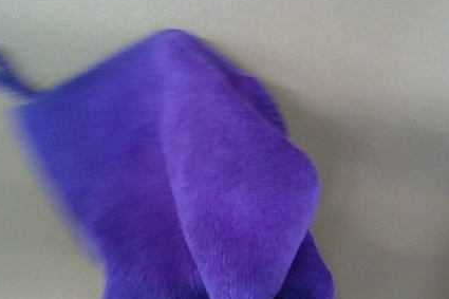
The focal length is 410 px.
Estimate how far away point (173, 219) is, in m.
0.178
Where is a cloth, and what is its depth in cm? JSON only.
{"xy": [210, 216], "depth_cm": 14.0}
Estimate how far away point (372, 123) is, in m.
0.204
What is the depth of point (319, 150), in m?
0.208
